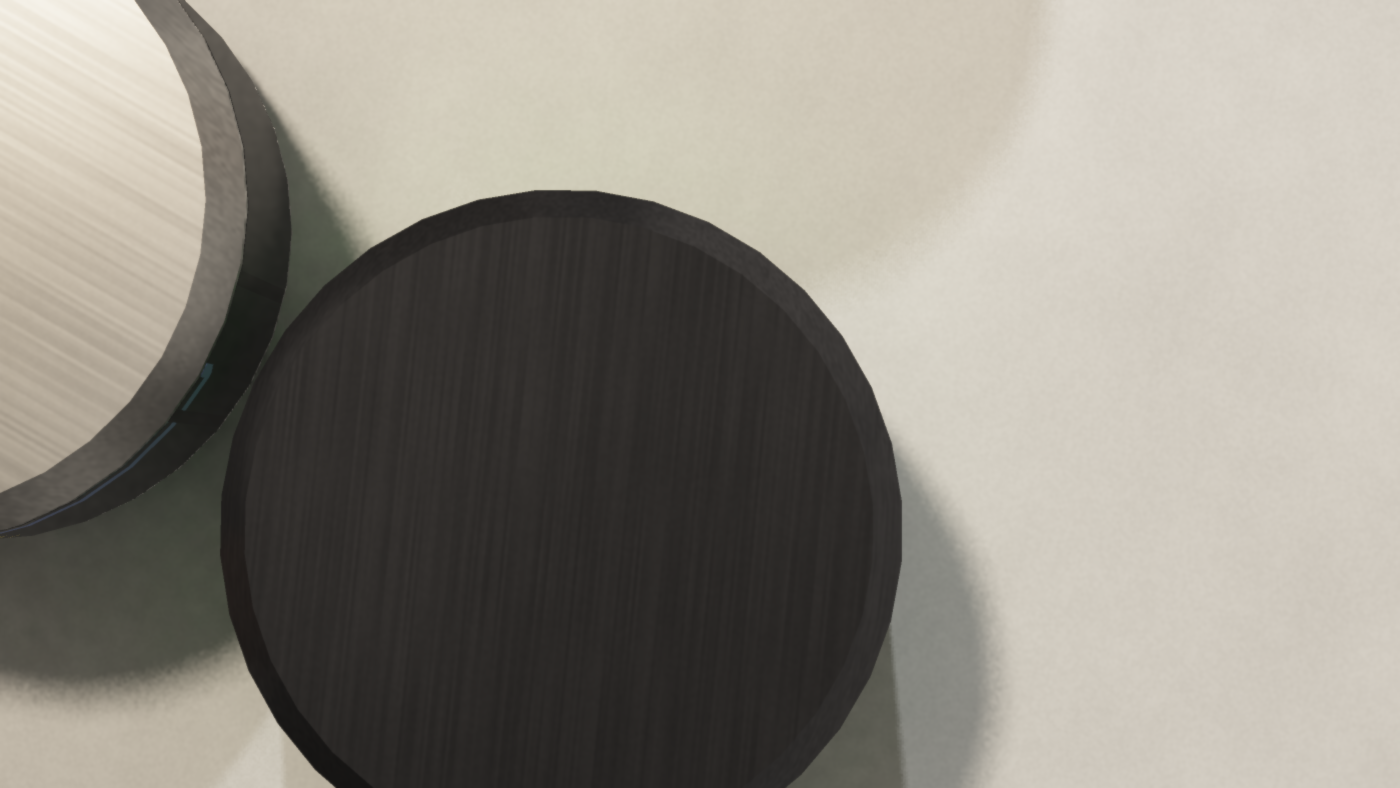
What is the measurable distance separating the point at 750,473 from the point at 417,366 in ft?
0.14

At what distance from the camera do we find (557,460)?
0.754ft

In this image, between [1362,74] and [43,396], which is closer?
[43,396]

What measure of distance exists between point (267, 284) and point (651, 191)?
5.5 cm

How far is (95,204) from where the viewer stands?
9.07 inches

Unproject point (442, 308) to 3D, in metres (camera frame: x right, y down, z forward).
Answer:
(-0.032, -0.010, 0.231)

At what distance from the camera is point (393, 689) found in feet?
0.75

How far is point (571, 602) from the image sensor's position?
22.9cm

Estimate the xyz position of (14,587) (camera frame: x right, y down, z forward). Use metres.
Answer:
(-0.096, 0.027, 0.264)

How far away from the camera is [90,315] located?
0.23m

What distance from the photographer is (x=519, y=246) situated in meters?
0.23

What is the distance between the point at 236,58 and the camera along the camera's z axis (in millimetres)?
261

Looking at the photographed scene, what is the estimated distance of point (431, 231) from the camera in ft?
0.76

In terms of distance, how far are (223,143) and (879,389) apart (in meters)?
0.10

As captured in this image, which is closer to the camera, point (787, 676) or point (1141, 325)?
point (787, 676)

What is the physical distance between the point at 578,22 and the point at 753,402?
2.75 inches

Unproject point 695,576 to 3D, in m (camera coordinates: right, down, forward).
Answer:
(-0.001, 0.022, 0.229)

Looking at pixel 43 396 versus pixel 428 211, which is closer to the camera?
pixel 43 396

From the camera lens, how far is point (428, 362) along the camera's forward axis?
23.0 centimetres

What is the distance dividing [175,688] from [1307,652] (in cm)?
15.9

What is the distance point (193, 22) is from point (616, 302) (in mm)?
65
